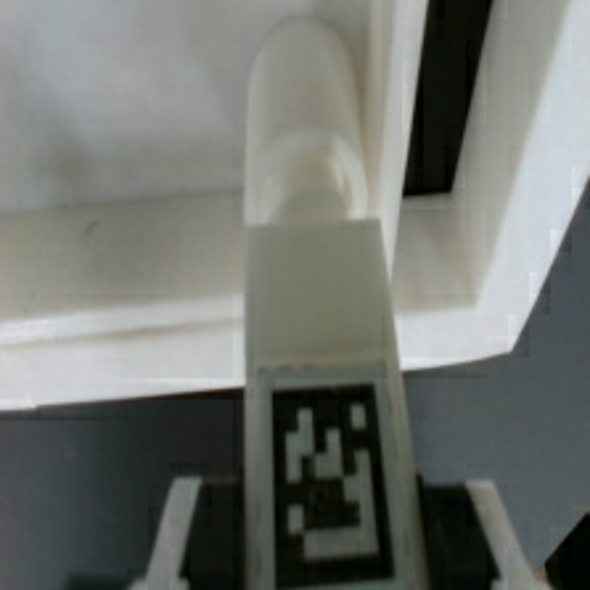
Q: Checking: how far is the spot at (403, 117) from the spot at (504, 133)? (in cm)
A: 3.3 centimeters
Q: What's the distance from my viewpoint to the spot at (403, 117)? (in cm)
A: 10.3 centimeters
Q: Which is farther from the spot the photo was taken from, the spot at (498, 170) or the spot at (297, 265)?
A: the spot at (498, 170)
